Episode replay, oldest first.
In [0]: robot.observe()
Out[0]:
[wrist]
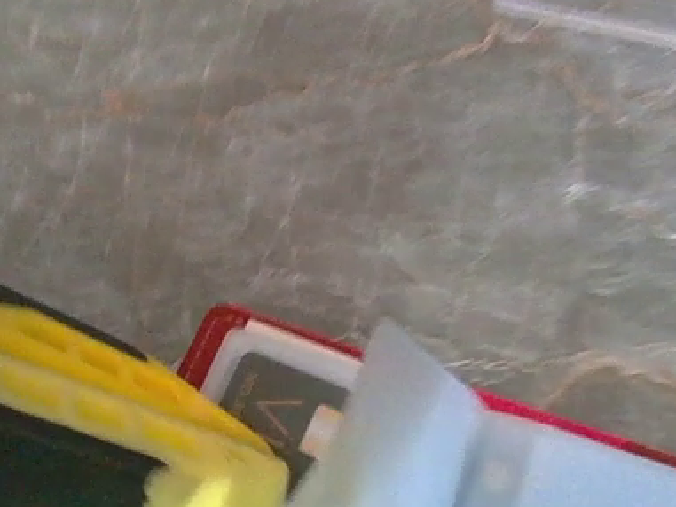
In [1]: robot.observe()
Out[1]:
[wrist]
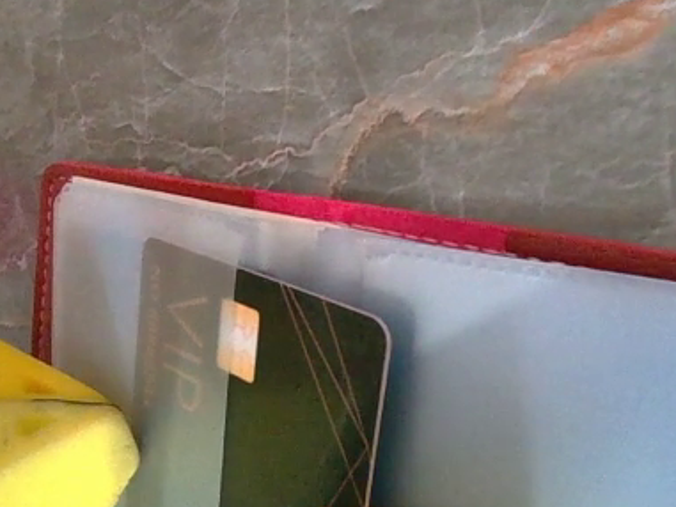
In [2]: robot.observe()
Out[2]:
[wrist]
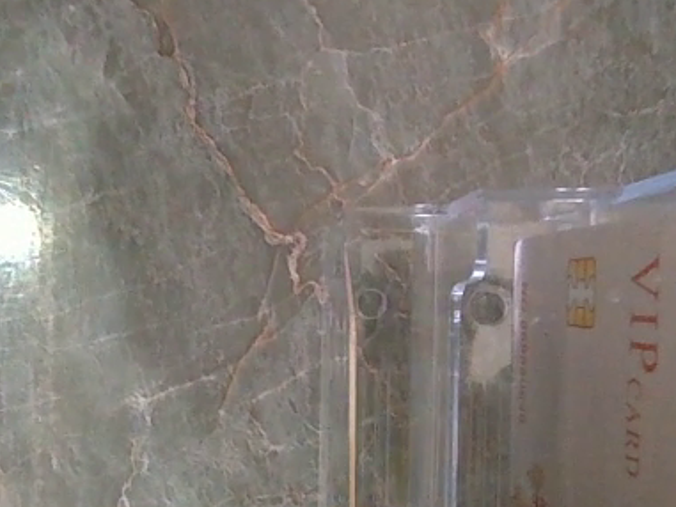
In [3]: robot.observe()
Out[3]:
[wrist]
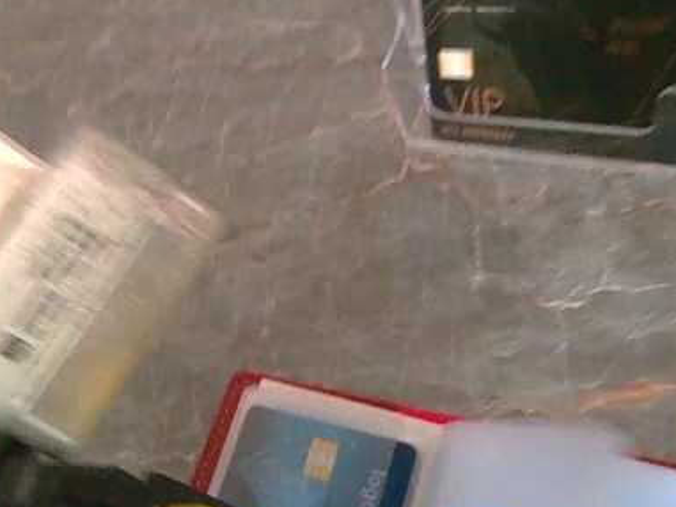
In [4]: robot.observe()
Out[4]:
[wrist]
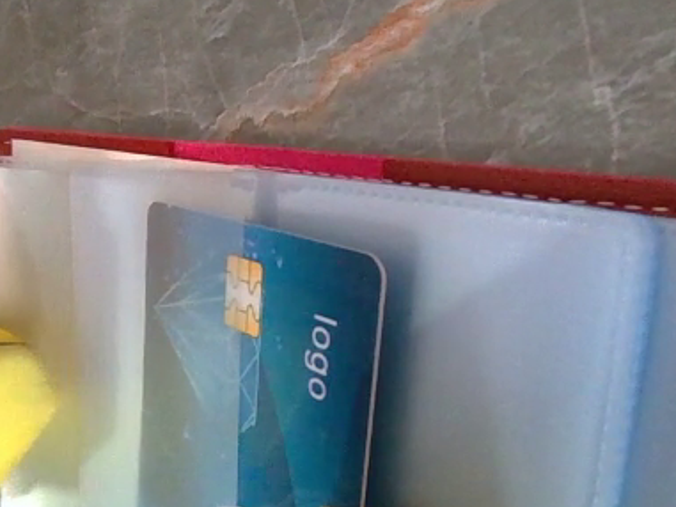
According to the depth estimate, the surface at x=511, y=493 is 8 centimeters from the camera.
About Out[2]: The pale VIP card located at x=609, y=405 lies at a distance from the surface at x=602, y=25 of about 10 centimeters.
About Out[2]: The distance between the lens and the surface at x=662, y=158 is 16 centimeters.
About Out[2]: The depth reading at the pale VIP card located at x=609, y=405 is 10 centimeters.
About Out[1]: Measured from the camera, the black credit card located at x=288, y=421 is 10 centimeters away.
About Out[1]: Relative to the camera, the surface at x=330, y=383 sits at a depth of 9 centimeters.
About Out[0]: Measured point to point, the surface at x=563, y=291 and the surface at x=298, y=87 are 10 centimeters apart.
